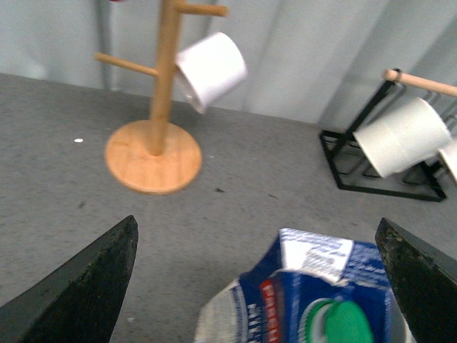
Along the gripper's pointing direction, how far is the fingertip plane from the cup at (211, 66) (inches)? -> Approx. 10 inches.
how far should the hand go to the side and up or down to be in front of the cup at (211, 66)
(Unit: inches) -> Left: 1 inch / up: 1 inch.
